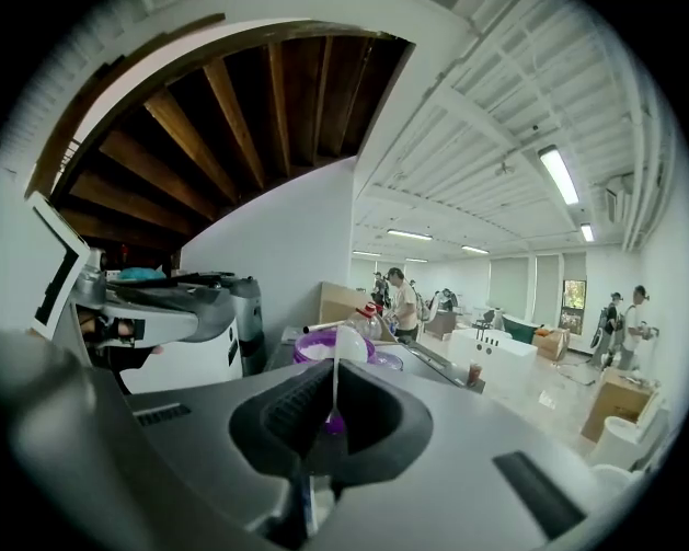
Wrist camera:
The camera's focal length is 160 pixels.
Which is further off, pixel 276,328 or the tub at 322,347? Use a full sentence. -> Of pixel 276,328 and the tub at 322,347, the camera is farther from pixel 276,328.
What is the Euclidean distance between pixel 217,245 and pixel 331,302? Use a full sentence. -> The straight-line distance between pixel 217,245 and pixel 331,302 is 1.2 metres.
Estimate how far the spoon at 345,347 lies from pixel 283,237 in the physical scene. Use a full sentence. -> distance from pixel 283,237 to the spoon at 345,347 is roughly 1.6 metres
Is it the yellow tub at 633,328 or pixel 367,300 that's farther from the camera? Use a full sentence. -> No yellow tub in view, so I can't say.
